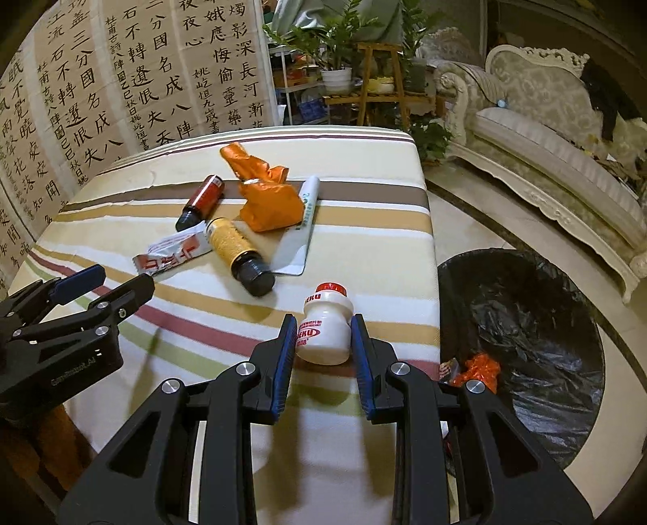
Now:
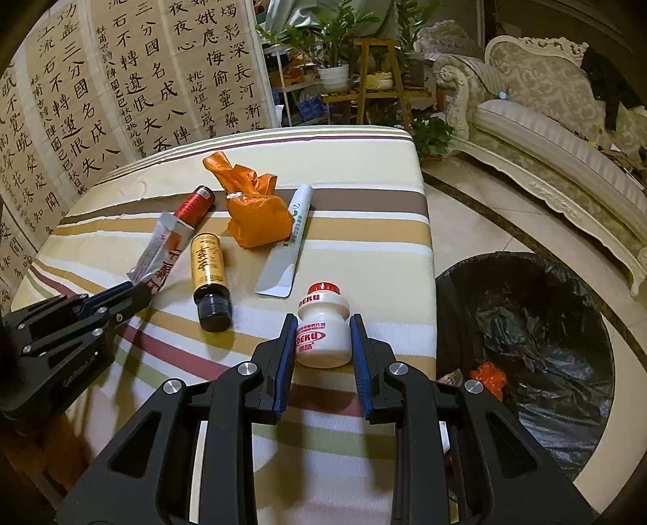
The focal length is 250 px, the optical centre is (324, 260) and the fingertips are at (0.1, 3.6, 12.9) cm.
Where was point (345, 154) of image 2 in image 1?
[352, 151]
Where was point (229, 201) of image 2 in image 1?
[247, 187]
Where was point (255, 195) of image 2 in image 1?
[271, 183]
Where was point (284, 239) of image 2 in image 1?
[296, 223]
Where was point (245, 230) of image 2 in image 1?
[260, 214]
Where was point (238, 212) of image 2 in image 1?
[256, 196]
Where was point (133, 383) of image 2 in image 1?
[149, 360]
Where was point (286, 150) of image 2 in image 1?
[295, 146]
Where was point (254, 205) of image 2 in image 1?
[271, 191]
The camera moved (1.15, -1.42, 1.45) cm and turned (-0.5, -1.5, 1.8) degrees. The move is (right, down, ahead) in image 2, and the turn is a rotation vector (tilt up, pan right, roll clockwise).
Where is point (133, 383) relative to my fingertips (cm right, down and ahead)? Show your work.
Match in image 1: (149, 360)
Lens distortion: too large to triangulate
Depth ≈ 11.4 cm
Right of the camera ≈ -12.7 cm
Down from the camera ≈ 8.2 cm
From the fingertips = (right, down, depth) - fingertips = (-12.7, 8.2, 11.4) - (0.1, 3.6, 12.9) = (-12.8, 4.6, -1.5) cm
Between the fingers? no
